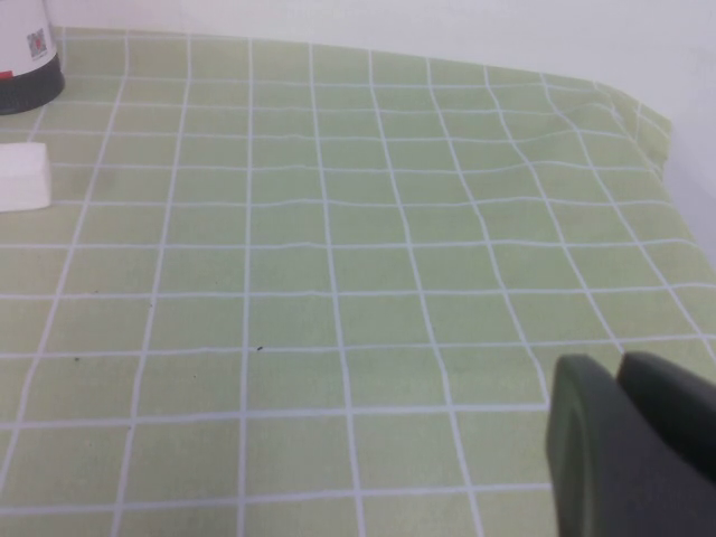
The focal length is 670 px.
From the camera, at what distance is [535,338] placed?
36.7cm

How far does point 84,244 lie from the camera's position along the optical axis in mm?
383

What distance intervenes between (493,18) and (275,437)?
39.5cm

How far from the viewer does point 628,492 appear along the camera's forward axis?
0.244 feet

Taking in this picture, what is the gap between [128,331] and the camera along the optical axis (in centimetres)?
34.1

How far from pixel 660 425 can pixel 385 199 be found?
14.25 inches

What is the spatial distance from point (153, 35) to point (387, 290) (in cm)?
33.3

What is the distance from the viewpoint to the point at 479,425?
0.320m

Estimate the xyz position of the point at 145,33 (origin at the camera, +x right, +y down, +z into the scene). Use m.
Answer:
(-0.168, -0.202, 0.564)

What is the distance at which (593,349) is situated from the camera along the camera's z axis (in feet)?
1.196

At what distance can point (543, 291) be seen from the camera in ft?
1.294

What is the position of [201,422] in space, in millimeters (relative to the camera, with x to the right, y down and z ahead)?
(-67, 66, 307)

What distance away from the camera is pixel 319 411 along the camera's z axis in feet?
1.040

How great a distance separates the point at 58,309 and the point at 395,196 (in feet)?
0.714

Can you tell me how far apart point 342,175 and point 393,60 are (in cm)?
16.6

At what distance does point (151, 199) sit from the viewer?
41.8 centimetres

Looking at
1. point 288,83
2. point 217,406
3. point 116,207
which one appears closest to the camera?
point 217,406

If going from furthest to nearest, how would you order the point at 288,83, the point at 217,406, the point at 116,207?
1. the point at 288,83
2. the point at 116,207
3. the point at 217,406

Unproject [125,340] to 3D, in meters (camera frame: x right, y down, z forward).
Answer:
(-0.111, 0.032, 0.336)

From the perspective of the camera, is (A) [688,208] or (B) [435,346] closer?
(B) [435,346]

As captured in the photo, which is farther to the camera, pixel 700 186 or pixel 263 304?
pixel 700 186

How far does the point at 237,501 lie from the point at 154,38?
0.419m
